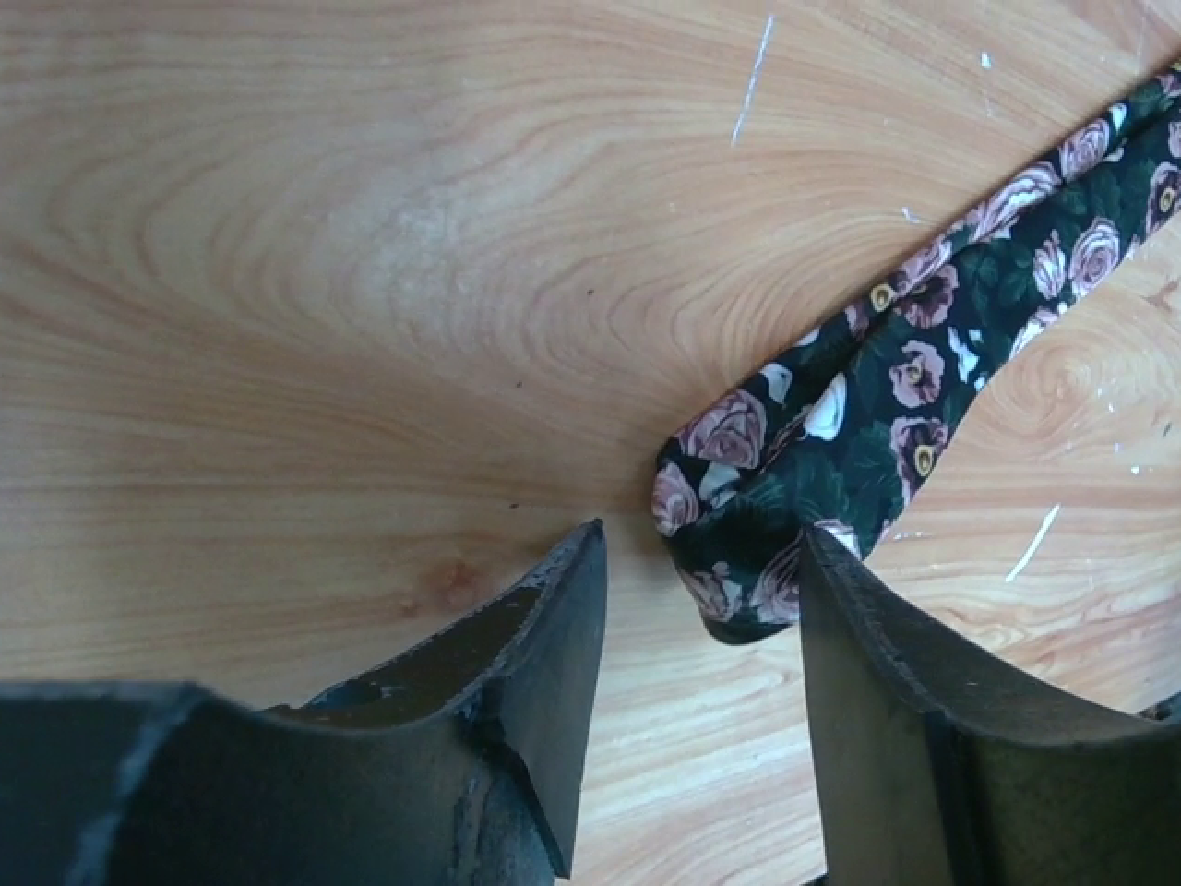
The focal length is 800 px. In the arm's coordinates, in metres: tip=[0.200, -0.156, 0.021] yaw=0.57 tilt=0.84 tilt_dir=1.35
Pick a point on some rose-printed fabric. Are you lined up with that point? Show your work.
Rose-printed fabric: at (812, 451)
Going straight down, the gripper lands at: (702, 544)
Error right in the picture ≈ 0.023 m
Error up in the picture ≈ 0.015 m
Picture right, in the arm's axes = (cos(yaw), sin(yaw)) = (cos(0.57), sin(0.57)) = (0.842, 0.540)
Picture up, in the arm's axes = (-sin(yaw), cos(yaw)) = (-0.540, 0.842)
Move = error right × picture right + error up × picture up = 0.023 × (0.842, 0.540) + 0.015 × (-0.540, 0.842) = (0.011, 0.025) m
New position = tip + move = (0.200, -0.156) + (0.011, 0.025) = (0.211, -0.131) m
Length of the move = √(0.011² + 0.025²) = 0.027 m
Lined up (within 0.02 m)? 0.027 ≥ 0.02, so no
